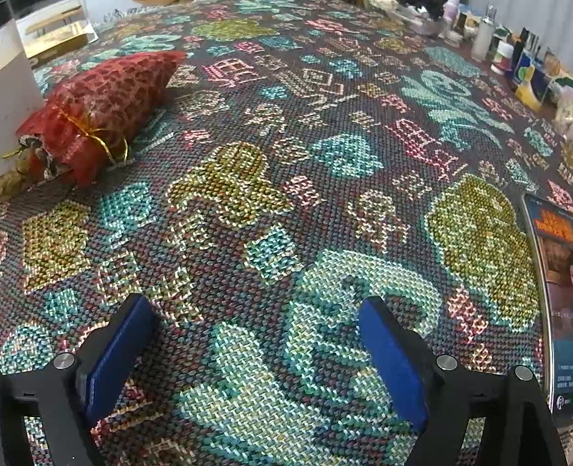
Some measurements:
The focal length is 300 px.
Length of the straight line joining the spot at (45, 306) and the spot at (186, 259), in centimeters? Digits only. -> 7.7
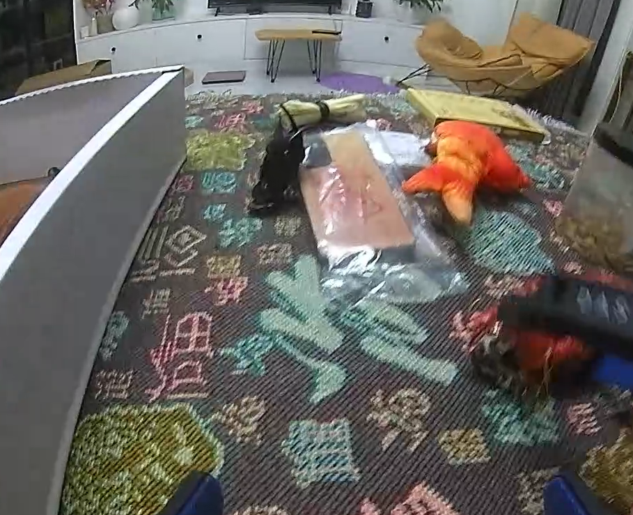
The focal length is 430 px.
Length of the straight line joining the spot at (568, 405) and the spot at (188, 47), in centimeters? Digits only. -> 289.4
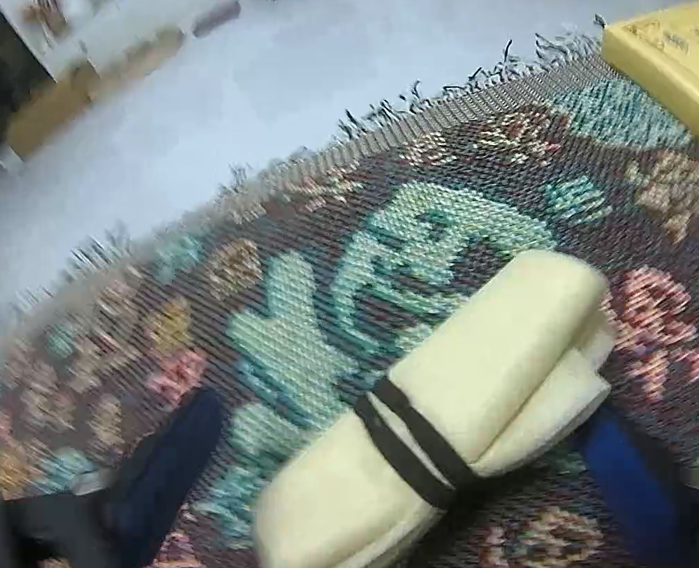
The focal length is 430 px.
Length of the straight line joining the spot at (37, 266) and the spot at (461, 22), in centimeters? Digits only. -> 170.0
